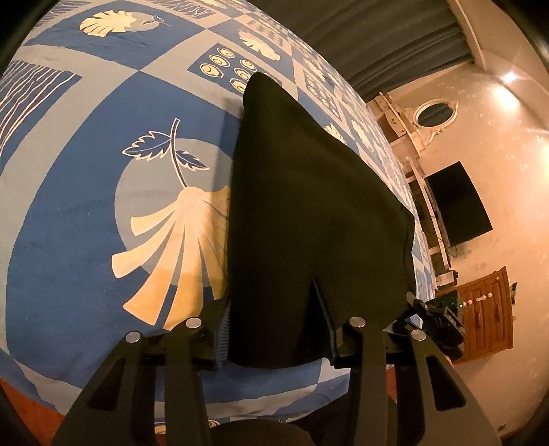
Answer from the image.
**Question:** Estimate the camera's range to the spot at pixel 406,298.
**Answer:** 21.8 centimeters.

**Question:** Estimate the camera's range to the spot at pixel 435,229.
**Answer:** 151.2 centimeters.

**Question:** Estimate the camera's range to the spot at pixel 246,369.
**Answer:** 11.1 centimeters.

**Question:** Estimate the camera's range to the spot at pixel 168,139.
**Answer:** 13.1 centimeters.

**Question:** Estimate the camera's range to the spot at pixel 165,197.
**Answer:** 11.7 centimeters.

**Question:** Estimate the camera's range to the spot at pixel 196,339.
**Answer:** 6.9 centimeters.

